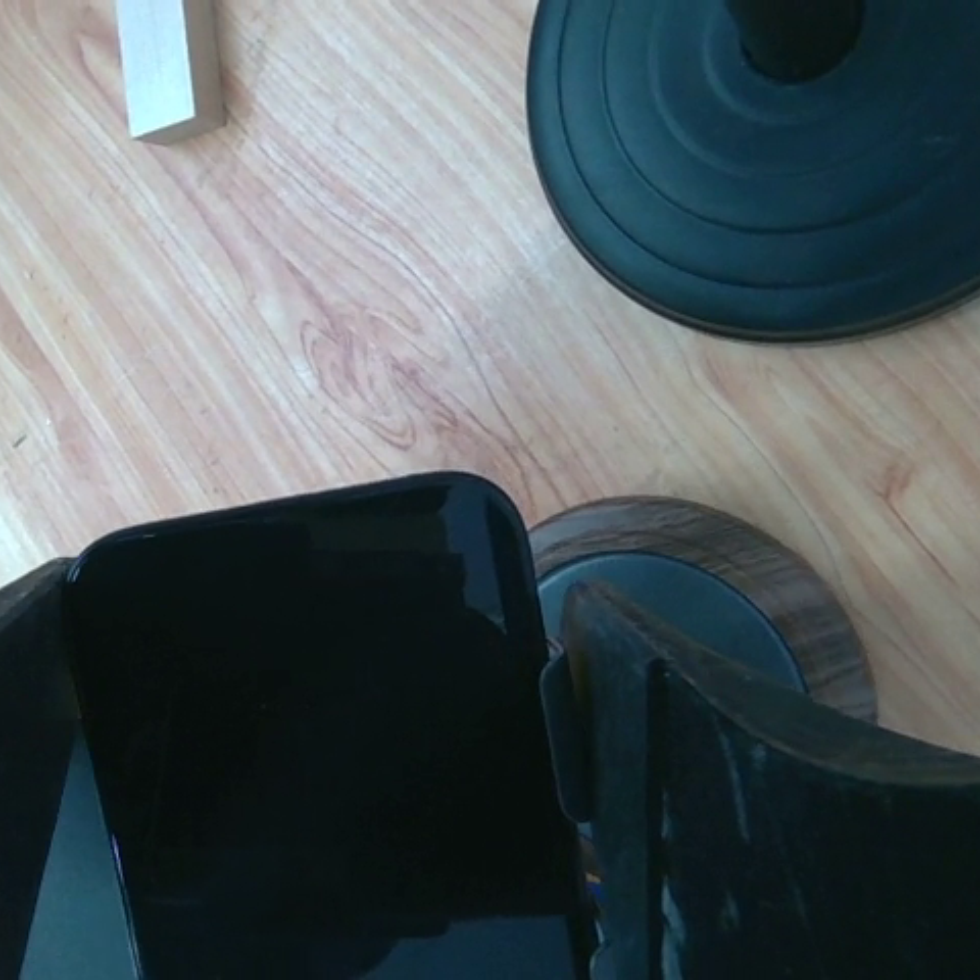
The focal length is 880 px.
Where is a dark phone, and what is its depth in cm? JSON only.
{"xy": [309, 633], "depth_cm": 12.9}
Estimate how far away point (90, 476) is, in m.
0.295
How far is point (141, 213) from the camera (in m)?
0.269
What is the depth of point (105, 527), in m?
0.294
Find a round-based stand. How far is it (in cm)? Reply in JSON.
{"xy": [813, 158], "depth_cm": 15.8}
